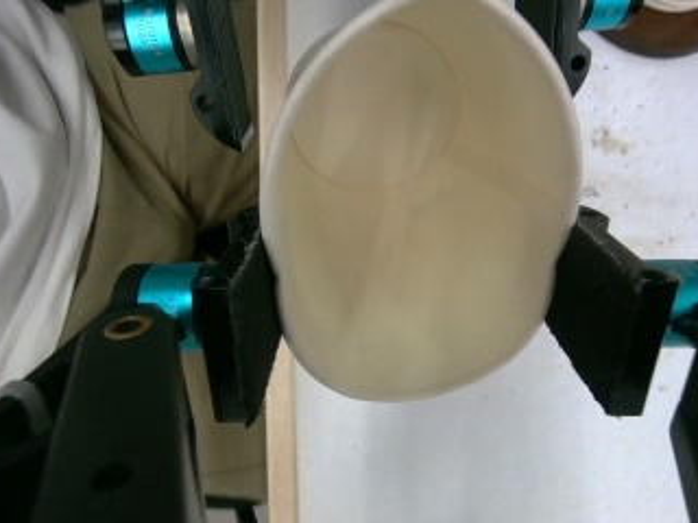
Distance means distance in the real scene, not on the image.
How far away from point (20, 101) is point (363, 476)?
0.985 ft

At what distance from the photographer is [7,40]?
1.026 feet

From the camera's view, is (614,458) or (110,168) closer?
(614,458)

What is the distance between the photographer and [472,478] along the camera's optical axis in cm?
23.7

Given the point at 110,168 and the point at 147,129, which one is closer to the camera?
the point at 110,168

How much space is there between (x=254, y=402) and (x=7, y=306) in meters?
0.29

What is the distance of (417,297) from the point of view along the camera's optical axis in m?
0.11

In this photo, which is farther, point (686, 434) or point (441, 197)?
point (441, 197)

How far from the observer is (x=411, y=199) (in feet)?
0.42

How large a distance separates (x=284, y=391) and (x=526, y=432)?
0.413ft

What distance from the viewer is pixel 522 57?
83 mm

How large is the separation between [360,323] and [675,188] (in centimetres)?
23.6

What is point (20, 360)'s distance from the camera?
0.30 m

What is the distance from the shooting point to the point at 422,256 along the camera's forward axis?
119 mm

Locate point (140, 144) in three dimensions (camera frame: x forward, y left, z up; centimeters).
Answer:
(36.3, 15.6, 8.8)

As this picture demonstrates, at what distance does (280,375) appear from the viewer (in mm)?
243

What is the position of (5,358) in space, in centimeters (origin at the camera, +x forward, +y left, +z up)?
(29.8, 20.8, -5.9)

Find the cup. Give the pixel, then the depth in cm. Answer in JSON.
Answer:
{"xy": [419, 205], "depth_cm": 12.7}
